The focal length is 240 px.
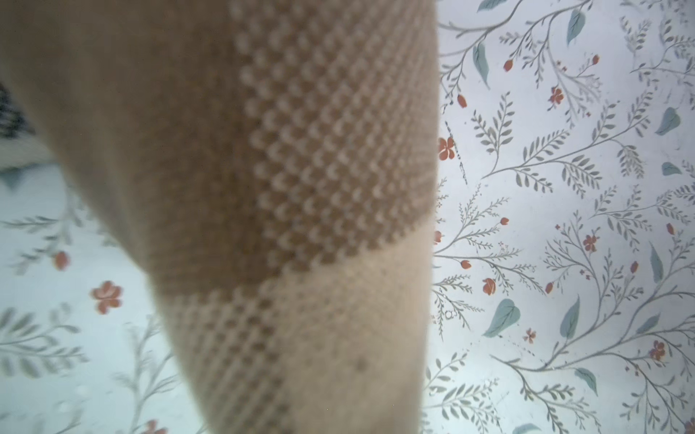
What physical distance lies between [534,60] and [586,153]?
78mm

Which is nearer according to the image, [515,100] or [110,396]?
[110,396]

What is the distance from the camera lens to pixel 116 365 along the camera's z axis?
0.138 metres

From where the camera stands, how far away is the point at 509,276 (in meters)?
0.174

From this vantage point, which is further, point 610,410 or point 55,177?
point 610,410

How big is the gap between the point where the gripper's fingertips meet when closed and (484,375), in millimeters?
139

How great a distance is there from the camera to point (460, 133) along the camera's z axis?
173 mm

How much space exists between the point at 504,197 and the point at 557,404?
0.476ft

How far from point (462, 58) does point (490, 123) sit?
0.048 meters

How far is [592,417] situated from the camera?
0.177 m

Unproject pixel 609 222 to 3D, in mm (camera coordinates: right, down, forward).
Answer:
(214, 6, 187)

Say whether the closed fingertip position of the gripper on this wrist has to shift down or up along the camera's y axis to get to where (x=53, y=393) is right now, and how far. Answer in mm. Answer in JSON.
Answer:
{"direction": "down", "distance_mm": 43}

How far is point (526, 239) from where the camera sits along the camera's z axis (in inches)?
6.97

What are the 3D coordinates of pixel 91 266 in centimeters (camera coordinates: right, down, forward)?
(-13.7, 2.8, 13.9)

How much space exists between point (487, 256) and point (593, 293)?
0.092 metres

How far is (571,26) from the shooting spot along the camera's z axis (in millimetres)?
189

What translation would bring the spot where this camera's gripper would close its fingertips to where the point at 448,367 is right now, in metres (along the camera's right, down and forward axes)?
(0.079, 0.047, 0.070)

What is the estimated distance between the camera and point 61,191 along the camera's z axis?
5.43 inches

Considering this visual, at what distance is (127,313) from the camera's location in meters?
0.140

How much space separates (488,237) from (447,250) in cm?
3.3

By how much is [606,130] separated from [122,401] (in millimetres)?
375

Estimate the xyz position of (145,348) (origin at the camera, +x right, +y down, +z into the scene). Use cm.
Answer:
(-10.8, 7.2, 14.0)

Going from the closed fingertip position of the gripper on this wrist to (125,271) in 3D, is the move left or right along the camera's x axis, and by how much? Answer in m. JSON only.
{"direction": "left", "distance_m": 0.120}

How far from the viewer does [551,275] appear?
7.03 inches
